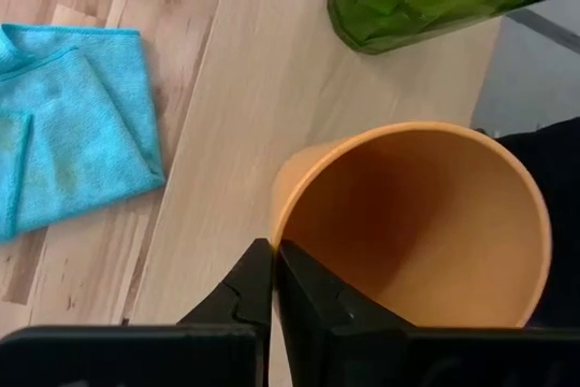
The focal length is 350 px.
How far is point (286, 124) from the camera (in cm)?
22.1
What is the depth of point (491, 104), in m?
1.260
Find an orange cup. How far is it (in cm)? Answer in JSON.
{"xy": [417, 232], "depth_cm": 15.1}
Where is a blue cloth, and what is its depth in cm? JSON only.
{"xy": [19, 135], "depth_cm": 30.0}
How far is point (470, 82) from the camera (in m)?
0.247
